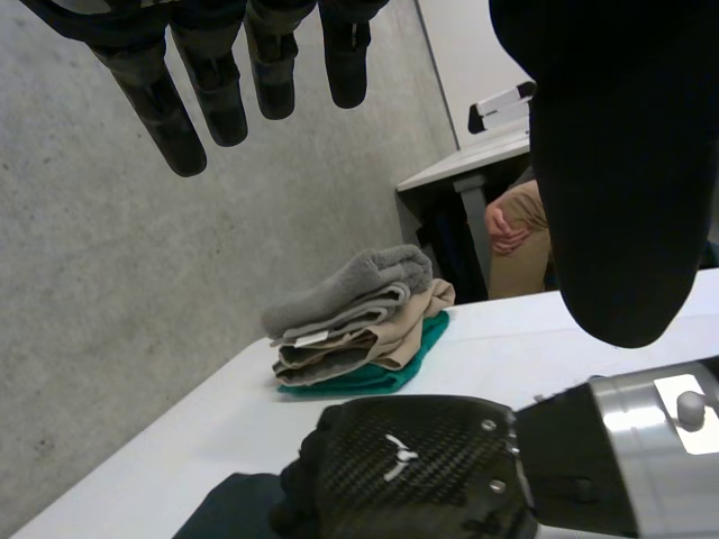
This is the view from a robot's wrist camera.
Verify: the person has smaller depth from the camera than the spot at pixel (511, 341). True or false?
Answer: False
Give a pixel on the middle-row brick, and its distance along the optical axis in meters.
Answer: I can't spot any middle-row brick.
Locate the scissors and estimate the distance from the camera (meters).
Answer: I don't see any scissors in this image.
